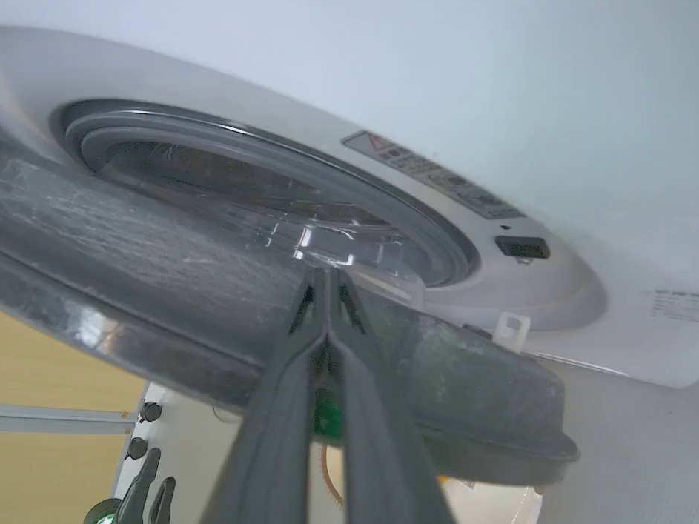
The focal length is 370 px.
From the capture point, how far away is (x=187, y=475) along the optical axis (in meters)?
0.988

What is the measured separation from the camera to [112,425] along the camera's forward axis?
1039 millimetres

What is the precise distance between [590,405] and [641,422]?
2.35 inches

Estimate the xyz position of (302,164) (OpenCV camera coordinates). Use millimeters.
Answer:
(-22, -45, 168)

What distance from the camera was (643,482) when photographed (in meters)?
0.481

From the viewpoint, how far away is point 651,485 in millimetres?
476

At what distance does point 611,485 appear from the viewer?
499mm

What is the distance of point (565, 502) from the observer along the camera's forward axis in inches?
20.38

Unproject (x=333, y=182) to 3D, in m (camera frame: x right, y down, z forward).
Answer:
(-0.008, -0.038, 0.173)

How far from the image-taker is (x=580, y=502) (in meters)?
0.510

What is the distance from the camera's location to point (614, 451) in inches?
20.02

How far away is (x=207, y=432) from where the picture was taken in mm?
1001

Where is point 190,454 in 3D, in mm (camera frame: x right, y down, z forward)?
(-460, 558, 1015)

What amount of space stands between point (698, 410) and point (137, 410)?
4.313 feet

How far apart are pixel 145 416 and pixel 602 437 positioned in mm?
1209
